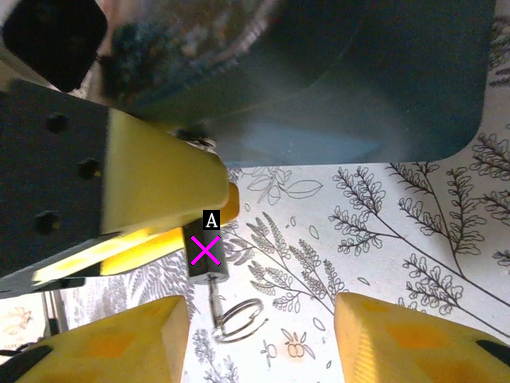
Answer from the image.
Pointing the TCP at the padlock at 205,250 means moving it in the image up.
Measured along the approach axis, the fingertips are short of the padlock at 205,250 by 1 centimeter.
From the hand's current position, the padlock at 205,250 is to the left.
